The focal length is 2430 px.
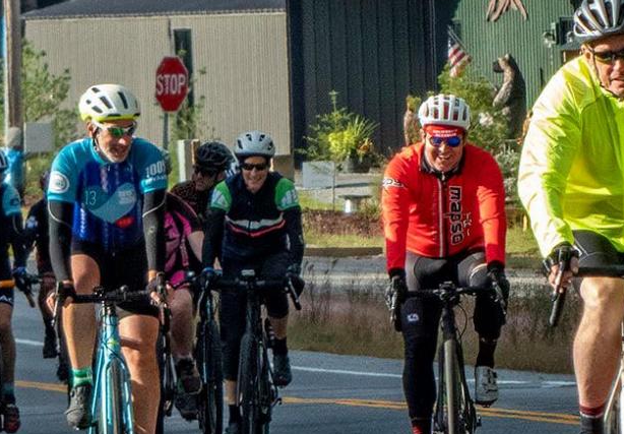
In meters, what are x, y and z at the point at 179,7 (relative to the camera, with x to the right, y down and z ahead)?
(-2.84, -4.49, 51.97)

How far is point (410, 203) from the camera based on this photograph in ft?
38.5

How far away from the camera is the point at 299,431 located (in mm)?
16021

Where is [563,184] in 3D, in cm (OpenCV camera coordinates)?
(86, -11, 839)

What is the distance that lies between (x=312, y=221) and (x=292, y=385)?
63.6 ft

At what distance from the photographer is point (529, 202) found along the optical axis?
330 inches

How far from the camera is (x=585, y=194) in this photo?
8566 millimetres

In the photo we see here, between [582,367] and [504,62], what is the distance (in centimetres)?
3425

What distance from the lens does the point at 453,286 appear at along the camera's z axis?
11.5 m

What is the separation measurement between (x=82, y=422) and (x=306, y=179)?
3259 cm

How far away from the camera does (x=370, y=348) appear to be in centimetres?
2381

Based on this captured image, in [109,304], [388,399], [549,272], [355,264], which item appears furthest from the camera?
[355,264]

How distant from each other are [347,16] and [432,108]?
3499cm

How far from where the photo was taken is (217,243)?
576 inches

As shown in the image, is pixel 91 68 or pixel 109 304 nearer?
pixel 109 304

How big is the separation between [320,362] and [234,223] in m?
8.18

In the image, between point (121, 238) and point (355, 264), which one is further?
point (355, 264)

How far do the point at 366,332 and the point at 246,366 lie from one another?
11.2 metres

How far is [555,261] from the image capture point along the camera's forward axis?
7977 millimetres

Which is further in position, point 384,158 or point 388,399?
point 384,158

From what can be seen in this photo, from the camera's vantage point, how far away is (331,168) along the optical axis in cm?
4327

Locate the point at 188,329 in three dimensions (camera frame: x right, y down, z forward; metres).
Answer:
(-0.77, 0.70, 15.19)

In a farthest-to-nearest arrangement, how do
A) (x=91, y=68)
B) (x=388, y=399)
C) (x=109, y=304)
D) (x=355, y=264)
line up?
(x=91, y=68)
(x=355, y=264)
(x=388, y=399)
(x=109, y=304)
